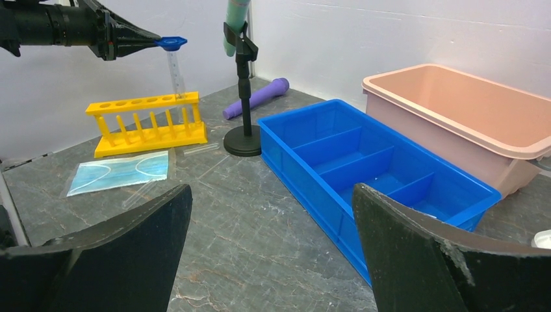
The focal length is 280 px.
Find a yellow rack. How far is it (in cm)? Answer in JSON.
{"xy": [157, 138], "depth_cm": 61.6}
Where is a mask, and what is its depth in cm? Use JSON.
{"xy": [110, 173], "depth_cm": 54.0}
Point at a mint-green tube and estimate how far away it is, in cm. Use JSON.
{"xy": [240, 14], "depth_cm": 45.8}
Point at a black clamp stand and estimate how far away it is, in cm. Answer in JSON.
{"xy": [242, 139], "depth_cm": 60.8}
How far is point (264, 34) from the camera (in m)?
0.90
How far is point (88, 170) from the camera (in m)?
0.55
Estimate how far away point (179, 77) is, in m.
0.58
